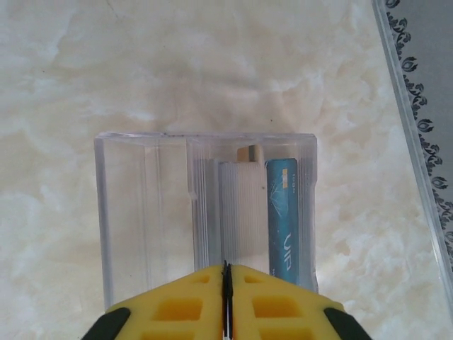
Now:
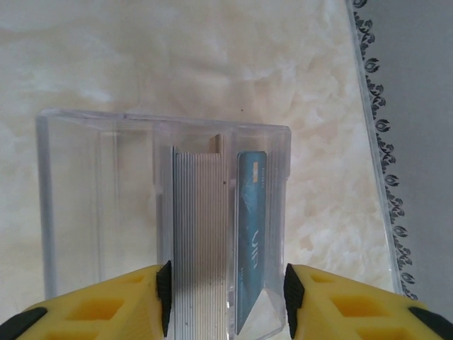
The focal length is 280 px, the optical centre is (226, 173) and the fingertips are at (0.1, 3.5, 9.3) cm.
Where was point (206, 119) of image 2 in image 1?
[236, 131]
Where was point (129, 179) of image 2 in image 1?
[170, 188]
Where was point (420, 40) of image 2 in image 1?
out of view
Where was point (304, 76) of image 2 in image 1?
[333, 83]
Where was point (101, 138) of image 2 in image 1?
[145, 153]
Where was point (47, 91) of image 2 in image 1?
[101, 115]
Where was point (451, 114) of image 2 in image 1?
out of view
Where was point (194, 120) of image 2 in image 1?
[224, 133]
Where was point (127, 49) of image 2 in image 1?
[165, 73]
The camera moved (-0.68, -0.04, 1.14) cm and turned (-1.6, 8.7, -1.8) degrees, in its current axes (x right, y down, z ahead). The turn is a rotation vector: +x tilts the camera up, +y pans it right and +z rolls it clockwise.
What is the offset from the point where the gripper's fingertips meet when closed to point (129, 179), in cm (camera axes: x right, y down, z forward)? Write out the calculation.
In image 1: (170, 188)
Lens distortion: small
With the camera's turn undone = (170, 188) rotated by (1.6, -8.7, 1.8) degrees = (124, 178)
Parallax in x = 124 - 129 = -5 px, too small to triangulate
Depth: about 14.8 cm
Right of the camera = (x - centre x) * depth / focal length = (129 - 226) * 14.8 / 280 = -5.1 cm
Down from the camera = (y - centre y) * depth / focal length = (179 - 173) * 14.8 / 280 = 0.3 cm
Offset = (right, down, depth) - fingertips = (-5.1, 0.3, 14.8) - (0.1, 3.5, 9.3) = (-5.2, -3.2, 5.5) cm
Would the fingertips close on that exact spot? no
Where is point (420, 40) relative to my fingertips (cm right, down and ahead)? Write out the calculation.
In image 1: out of view, so can't triangulate
Depth: about 22.3 cm
Right of the camera: about 15.7 cm
Down from the camera: about -10.8 cm
Offset = (right, down, depth) - fingertips = (15.7, -10.8, 22.3) - (0.1, 3.5, 9.3) = (15.6, -14.3, 13.0) cm
Would the fingertips close on that exact spot? no
